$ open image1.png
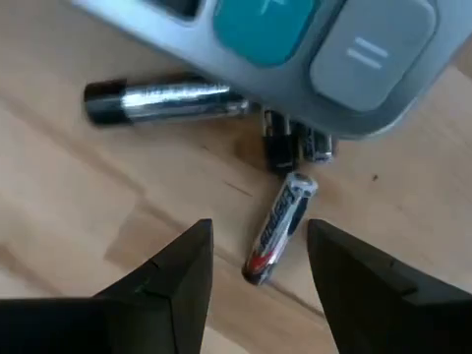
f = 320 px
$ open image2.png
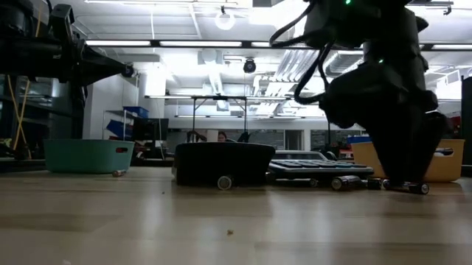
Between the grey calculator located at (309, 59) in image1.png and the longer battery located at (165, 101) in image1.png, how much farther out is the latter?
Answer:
Approx. 2.5 cm.
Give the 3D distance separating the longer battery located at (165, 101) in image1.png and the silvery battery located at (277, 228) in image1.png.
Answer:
Approx. 5.1 cm.
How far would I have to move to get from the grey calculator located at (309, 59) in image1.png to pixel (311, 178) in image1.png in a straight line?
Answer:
Approx. 4.2 cm.
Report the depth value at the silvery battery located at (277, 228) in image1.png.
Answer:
Approx. 10.1 cm.
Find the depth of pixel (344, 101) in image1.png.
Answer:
Approx. 6.5 cm.
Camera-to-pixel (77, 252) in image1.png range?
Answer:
Approx. 13.1 cm.
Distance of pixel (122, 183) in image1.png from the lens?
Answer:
Approx. 11.2 cm.
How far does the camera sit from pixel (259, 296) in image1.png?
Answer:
Approx. 12.2 cm.
